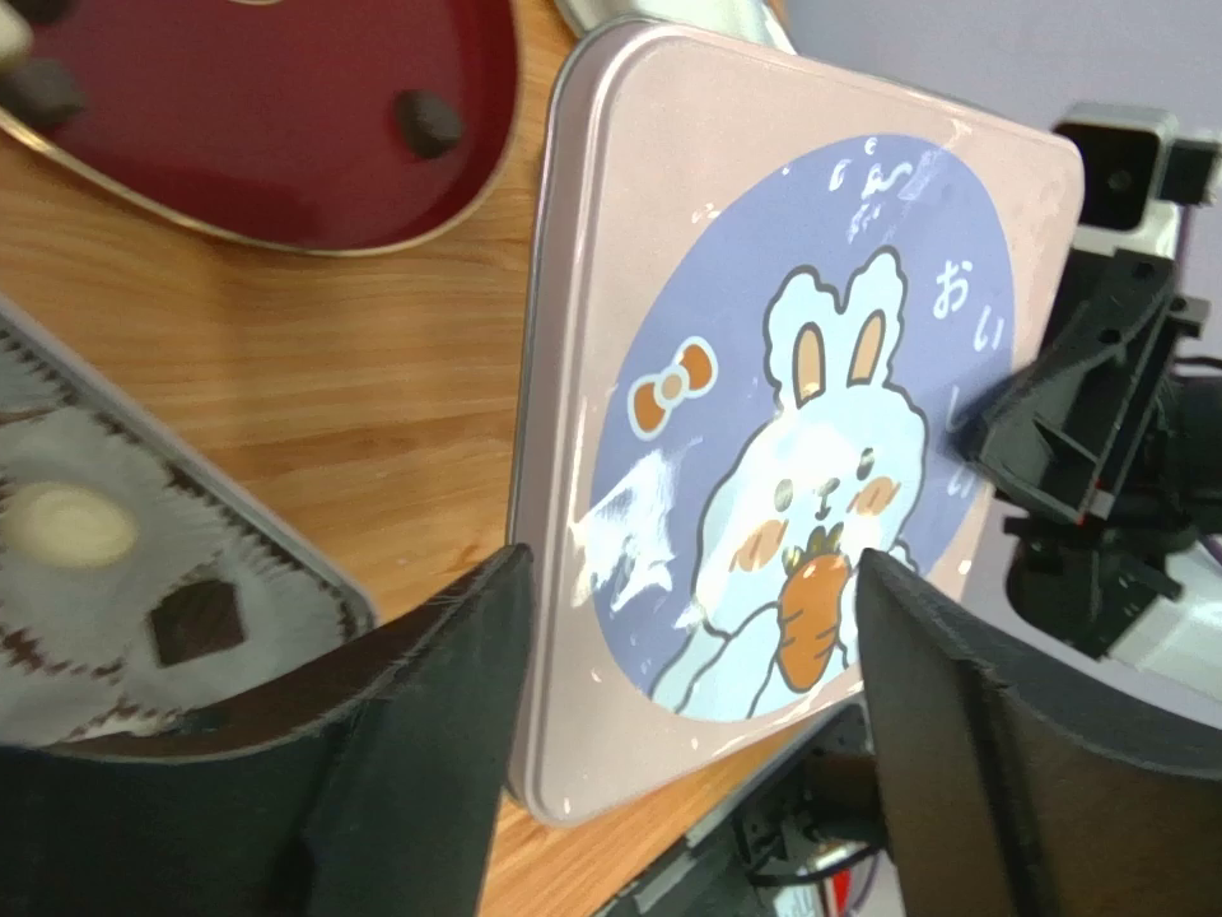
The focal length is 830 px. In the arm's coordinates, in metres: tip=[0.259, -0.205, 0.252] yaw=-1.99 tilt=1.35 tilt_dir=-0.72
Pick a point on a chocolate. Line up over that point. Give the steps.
Chocolate: pixel (196, 625)
Where the gripper would land: (571, 589)
Offset right in the picture ~ 0.005 m (measured in the arm's xy plane; from this camera angle, the point appears left of the landing spot)
Offset up in the picture ~ 0.007 m (measured in the arm's xy plane; from this camera angle, the point appears below the landing spot)
Picture right, in the arm's axes = (cos(yaw), sin(yaw)) = (cos(-1.99), sin(-1.99)) = (-0.407, -0.913)
Picture up, in the arm's axes = (-sin(yaw), cos(yaw)) = (0.913, -0.407)
Move = offset right * picture right + offset up * picture up = 0.005 * (-0.407, -0.913) + 0.007 * (0.913, -0.407) = (0.004, -0.007) m
New position = tip + move = (0.259, -0.205) + (0.004, -0.007) = (0.263, -0.212) m
Distance to move = sqrt(0.004**2 + (-0.007)**2) = 0.008 m
Lined up before moving (within 0.02 m)? 0.008 < 0.02, so yes
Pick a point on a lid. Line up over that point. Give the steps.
Lid: pixel (807, 224)
Where the gripper would land: (571, 589)
Offset right in the picture ~ 0.019 m
Offset up in the picture ~ 0.077 m
Picture right, in the arm's axes = (cos(yaw), sin(yaw)) = (cos(-1.99), sin(-1.99)) = (-0.407, -0.913)
Picture up, in the arm's axes = (-sin(yaw), cos(yaw)) = (0.913, -0.407)
Move = offset right * picture right + offset up * picture up = 0.019 * (-0.407, -0.913) + 0.077 * (0.913, -0.407) = (0.063, -0.049) m
New position = tip + move = (0.259, -0.205) + (0.063, -0.049) = (0.322, -0.254) m
Distance to move = sqrt(0.063**2 + (-0.049)**2) = 0.080 m
Lined up before moving (within 0.02 m)? 0.080 >= 0.02, so no
